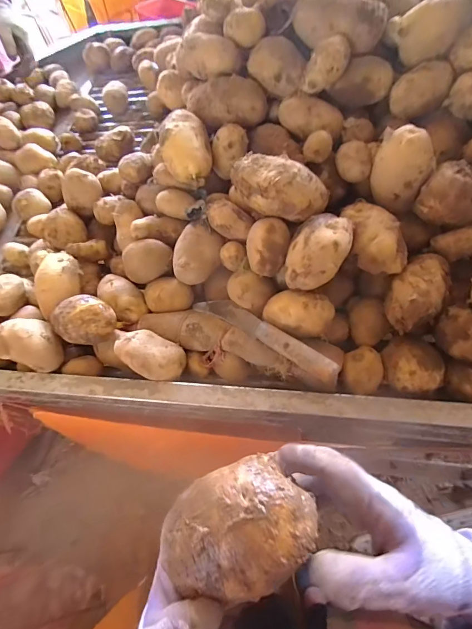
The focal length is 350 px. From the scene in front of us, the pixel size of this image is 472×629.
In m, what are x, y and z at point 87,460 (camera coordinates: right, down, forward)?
(-0.487, 0.478, 1.141)

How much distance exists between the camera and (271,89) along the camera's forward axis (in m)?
0.469

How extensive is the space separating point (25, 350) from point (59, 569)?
0.791 m

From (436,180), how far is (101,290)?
17.65 inches

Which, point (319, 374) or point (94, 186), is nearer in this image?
point (319, 374)

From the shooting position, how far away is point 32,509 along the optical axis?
1.039 meters

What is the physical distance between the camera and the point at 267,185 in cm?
39.8

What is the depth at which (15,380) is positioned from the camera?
45.4cm

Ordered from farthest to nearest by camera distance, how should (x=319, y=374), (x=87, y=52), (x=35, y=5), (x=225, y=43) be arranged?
1. (x=35, y=5)
2. (x=87, y=52)
3. (x=225, y=43)
4. (x=319, y=374)

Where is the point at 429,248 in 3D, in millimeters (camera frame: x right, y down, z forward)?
(234, -80, 420)

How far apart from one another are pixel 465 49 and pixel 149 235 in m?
0.443

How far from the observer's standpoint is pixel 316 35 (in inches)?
17.53

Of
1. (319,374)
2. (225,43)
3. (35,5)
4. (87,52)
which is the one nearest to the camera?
(319,374)

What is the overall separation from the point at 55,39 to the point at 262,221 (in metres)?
1.664

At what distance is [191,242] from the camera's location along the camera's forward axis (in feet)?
1.502

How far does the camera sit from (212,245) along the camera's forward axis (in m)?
0.460

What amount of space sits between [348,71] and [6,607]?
1136mm

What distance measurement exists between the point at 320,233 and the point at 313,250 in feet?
0.065

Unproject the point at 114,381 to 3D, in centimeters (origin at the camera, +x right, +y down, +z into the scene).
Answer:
(-15.0, 8.3, 43.1)

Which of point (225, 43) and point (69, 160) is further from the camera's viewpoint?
point (69, 160)

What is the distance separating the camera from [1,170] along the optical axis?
68.3 cm

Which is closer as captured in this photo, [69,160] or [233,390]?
[233,390]

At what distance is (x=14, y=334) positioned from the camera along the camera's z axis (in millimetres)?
441
